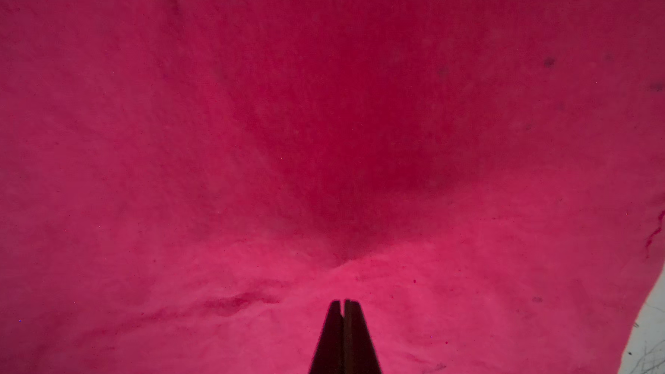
The crimson cloth near (420,136) lies ahead of the gripper tips, along the gripper axis, by 0.9 inches.
In the gripper's camera frame, the direction toward the crimson cloth near (420,136) is up.
Seen from the wrist camera, the crimson cloth near (420,136) is offset from the fingertips by 1.0 inches to the right.
